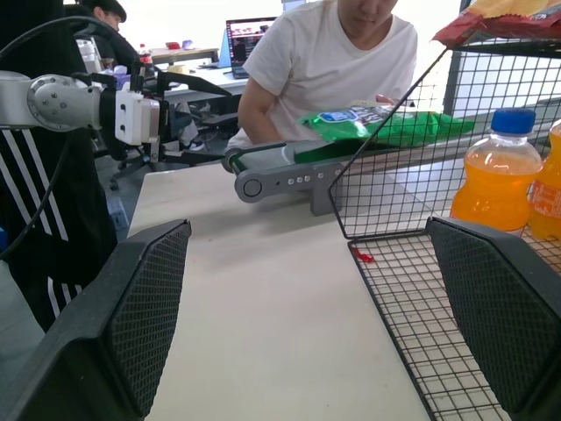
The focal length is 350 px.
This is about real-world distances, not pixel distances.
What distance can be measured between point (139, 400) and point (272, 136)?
86.2cm

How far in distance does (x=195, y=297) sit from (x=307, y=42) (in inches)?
29.37

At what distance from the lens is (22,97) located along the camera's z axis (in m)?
0.351

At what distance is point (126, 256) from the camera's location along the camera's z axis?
7.1cm

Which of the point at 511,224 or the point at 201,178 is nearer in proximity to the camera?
the point at 511,224

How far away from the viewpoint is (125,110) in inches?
13.01

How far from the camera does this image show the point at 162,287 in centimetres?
7.6

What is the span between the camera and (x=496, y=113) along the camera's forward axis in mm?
274

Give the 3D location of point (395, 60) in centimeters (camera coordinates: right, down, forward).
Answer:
(30.5, -39.0, 89.9)

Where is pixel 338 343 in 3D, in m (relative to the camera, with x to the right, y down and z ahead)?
(0.048, 0.107, 0.276)

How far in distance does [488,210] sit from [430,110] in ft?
0.707

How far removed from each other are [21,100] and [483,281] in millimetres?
436

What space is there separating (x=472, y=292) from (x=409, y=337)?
0.224m

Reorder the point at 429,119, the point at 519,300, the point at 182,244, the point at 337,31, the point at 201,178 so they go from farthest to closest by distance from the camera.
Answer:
the point at 337,31 → the point at 201,178 → the point at 429,119 → the point at 182,244 → the point at 519,300

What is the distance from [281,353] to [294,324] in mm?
30

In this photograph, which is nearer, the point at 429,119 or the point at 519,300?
the point at 519,300

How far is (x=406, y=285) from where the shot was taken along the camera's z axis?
1.085ft

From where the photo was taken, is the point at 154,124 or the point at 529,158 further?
the point at 154,124

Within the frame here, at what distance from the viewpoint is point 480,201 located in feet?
0.951

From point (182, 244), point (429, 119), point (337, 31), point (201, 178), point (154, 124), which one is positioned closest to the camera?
point (182, 244)

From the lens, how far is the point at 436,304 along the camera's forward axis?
30.7 centimetres

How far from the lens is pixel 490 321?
0.240ft

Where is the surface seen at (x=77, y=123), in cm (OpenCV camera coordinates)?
(-21.8, -9.4, 36.9)
